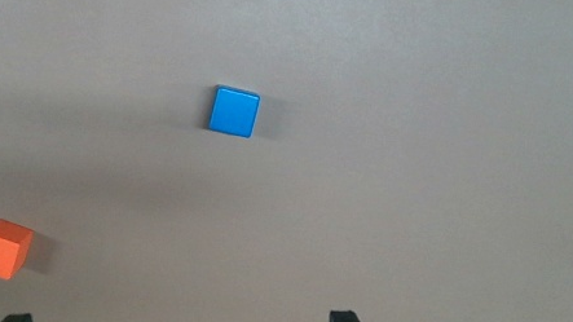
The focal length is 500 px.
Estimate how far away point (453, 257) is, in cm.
65.0
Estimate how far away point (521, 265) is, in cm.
65.0
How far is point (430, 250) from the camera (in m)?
0.649
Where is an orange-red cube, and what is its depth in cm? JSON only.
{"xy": [3, 245], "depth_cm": 60.4}
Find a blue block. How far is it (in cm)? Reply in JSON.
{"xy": [236, 106], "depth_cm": 57.5}
